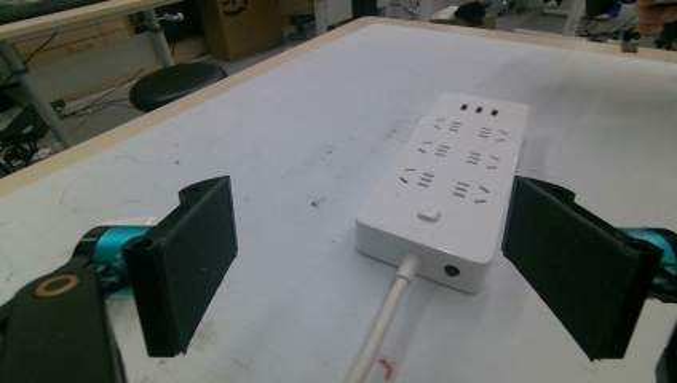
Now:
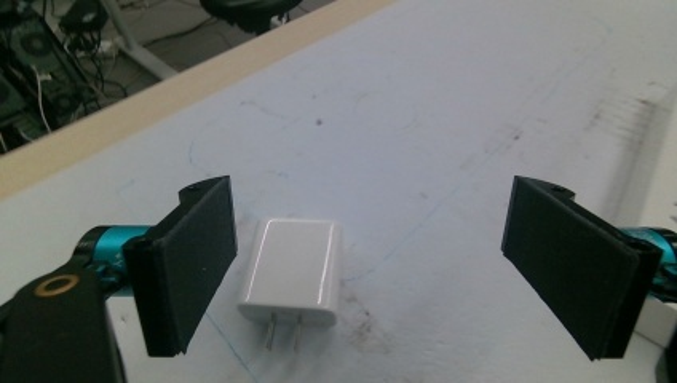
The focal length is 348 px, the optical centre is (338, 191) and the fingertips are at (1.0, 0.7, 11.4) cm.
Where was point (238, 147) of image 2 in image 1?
[105, 188]
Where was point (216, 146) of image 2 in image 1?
[87, 189]
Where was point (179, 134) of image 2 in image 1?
[57, 186]
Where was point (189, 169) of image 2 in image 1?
[58, 209]
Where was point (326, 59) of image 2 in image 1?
[196, 120]
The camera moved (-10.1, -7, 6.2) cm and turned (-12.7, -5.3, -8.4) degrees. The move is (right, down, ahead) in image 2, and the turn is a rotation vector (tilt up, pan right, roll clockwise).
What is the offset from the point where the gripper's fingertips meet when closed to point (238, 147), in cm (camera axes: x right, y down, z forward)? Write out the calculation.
Same point in image 1: (105, 188)
Lens distortion: small
Without the rotation = (105, 188) rotated by (12.7, 5.3, 8.4) degrees = (150, 80)
Disparity in x = 150 - 238 = -88 px
Pixels from centre = 150 - 338 = -188 px
Depth = (focal length * move right - pixels from centre * move ahead) / disparity = (348 * (-10.1) - (-188) * 6.2) / (-88) = (-3514.8 - (-1165.6)) / (-88) = -2349.2 / (-88) = 26.7 cm
Right of the camera = (x - centre x) * depth / focal length = (238 - 338) * 26.7 / 348 = -7.7 cm
Down from the camera = (y - centre y) * depth / focal length = (147 - 191) * 26.7 / 348 = -3.4 cm
Offset = (right, down, depth) - fingertips = (-7.7, -3.4, 26.7) - (1.0, 0.7, 11.4) = (-8.7, -4.1, 15.3) cm
Between the fingers? no
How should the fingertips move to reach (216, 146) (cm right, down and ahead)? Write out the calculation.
Same point in image 1: (87, 189)
Lens distortion: small
Without the rotation = (87, 189) rotated by (12.7, 5.3, 8.4) degrees = (133, 79)
Disparity in x = 133 - 216 = -83 px
Pixels from centre = 133 - 338 = -205 px
Depth = (focal length * move right - pixels from centre * move ahead) / disparity = (348 * (-10.1) - (-205) * 6.2) / (-83) = (-3514.8 - (-1271)) / (-83) = -2243.8 / (-83) = 27.0 cm
Right of the camera = (x - centre x) * depth / focal length = (216 - 338) * 27.0 / 348 = -9.5 cm
Down from the camera = (y - centre y) * depth / focal length = (146 - 191) * 27.0 / 348 = -3.5 cm
Offset = (right, down, depth) - fingertips = (-9.5, -3.5, 27.0) - (1.0, 0.7, 11.4) = (-10.5, -4.2, 15.6) cm
Between the fingers? no
